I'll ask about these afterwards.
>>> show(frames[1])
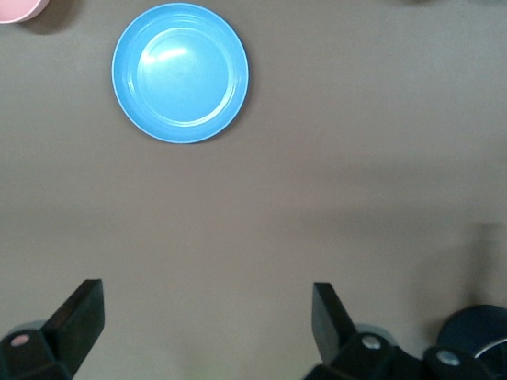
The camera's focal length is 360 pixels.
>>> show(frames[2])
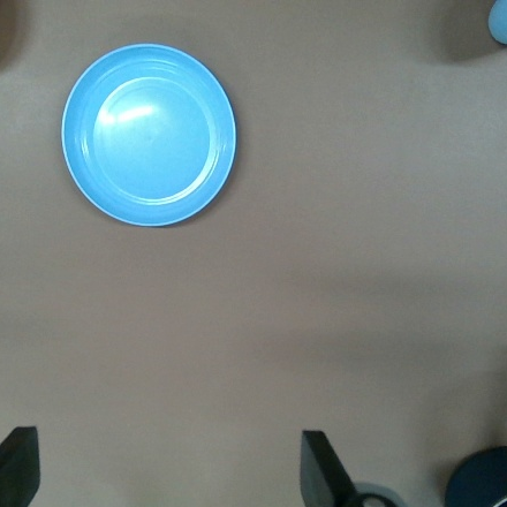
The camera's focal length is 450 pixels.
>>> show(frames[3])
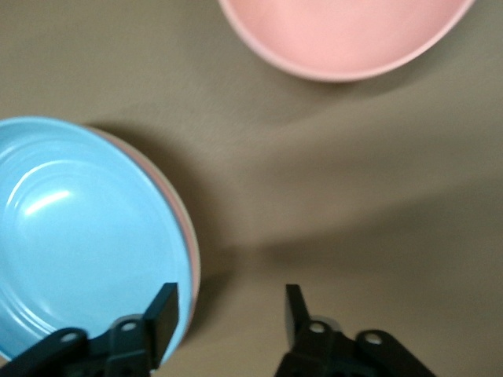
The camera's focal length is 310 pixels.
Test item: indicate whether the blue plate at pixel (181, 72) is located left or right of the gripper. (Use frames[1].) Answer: left
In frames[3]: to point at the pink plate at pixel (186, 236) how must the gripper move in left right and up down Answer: left: 0.032 m and up: 0.026 m
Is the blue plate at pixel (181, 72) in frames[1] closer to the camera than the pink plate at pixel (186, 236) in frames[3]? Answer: no
